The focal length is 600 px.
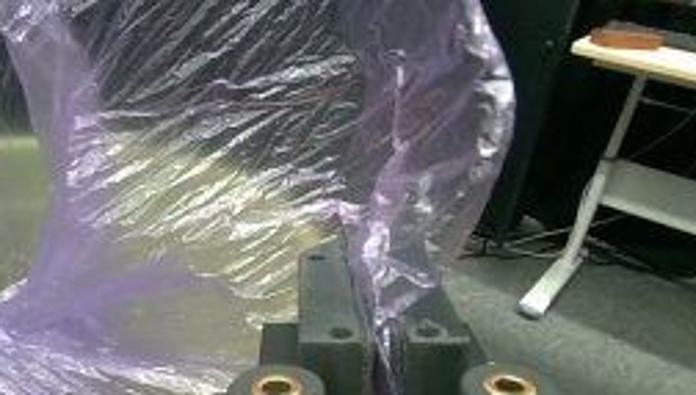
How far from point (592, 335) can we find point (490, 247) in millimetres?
454

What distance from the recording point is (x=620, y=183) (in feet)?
6.042

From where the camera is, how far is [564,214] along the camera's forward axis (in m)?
2.033

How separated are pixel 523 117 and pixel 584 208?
390 mm

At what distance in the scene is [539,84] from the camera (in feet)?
5.418

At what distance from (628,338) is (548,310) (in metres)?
0.219

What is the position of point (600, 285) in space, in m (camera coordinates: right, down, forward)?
(0.791, 0.281, 1.927)

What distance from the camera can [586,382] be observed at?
1500 millimetres

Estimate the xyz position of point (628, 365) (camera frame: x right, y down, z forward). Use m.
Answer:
(0.729, 0.441, 1.586)

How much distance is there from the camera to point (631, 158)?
1880 mm

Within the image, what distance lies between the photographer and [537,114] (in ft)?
5.480

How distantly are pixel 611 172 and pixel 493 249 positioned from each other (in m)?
0.427

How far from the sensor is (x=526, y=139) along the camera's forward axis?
1.709m

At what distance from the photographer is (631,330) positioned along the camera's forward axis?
5.689 feet

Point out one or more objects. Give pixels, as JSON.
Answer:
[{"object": "purple bag", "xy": [272, 120]}]
